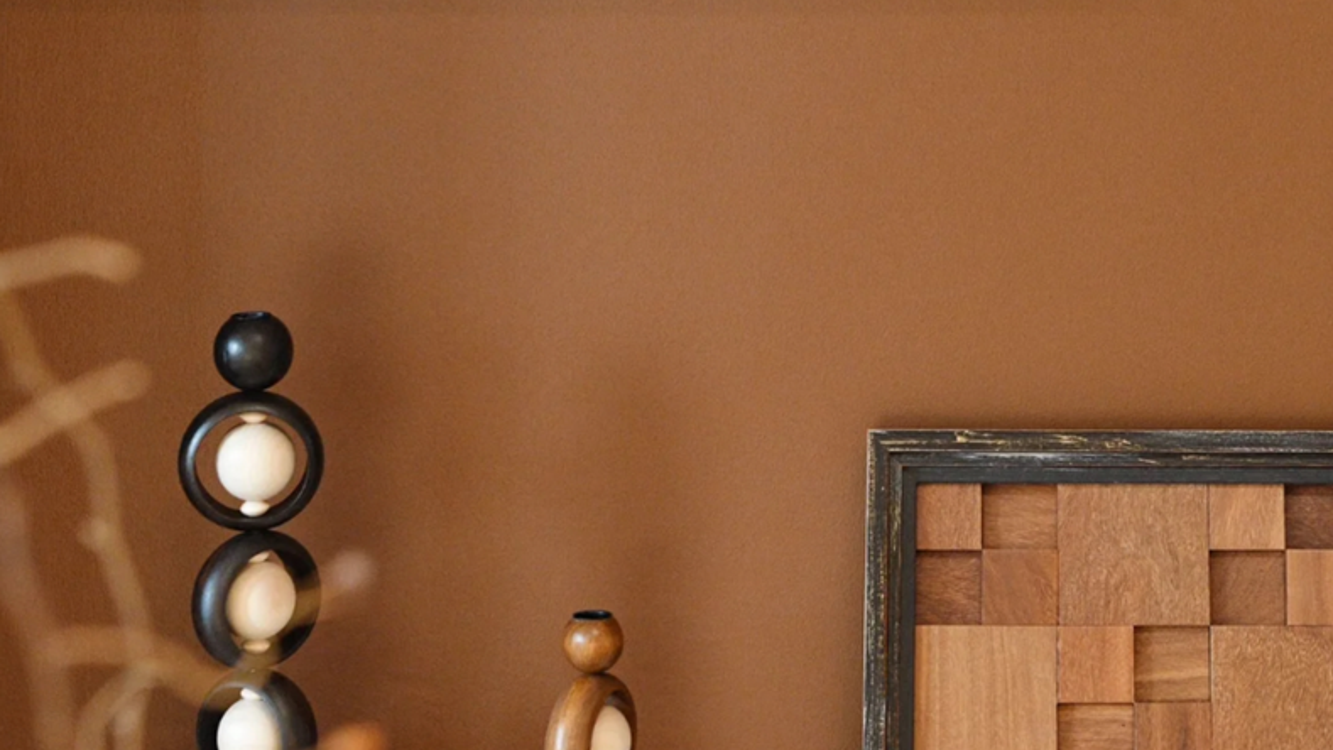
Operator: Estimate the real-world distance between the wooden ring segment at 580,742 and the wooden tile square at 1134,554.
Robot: ~38 cm
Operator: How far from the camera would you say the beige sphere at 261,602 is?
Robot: ~153 cm
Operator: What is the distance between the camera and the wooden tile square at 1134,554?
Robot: ~163 cm
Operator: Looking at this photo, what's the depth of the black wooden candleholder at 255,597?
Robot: ~153 cm
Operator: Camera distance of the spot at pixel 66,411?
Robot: ~166 cm
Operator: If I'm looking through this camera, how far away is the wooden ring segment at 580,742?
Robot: ~152 cm
